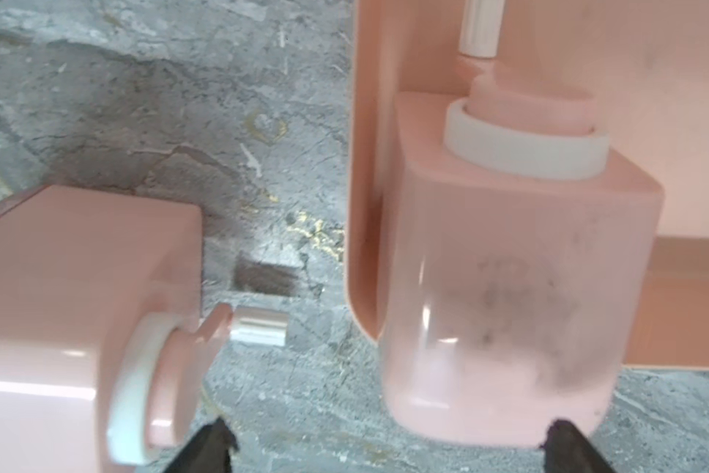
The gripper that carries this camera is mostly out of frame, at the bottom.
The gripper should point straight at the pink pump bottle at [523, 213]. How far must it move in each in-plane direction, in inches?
Right by 1.0 in; up by 1.5 in.
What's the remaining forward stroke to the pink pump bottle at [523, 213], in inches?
0.8 in.
